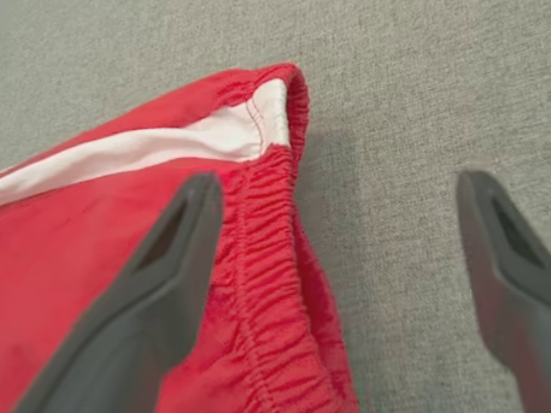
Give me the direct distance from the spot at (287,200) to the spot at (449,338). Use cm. 6cm
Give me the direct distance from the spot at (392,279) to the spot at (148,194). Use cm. 9cm
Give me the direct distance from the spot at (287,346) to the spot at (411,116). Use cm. 9cm
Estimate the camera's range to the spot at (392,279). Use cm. 18cm
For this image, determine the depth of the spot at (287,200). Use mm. 174mm
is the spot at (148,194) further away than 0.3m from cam no
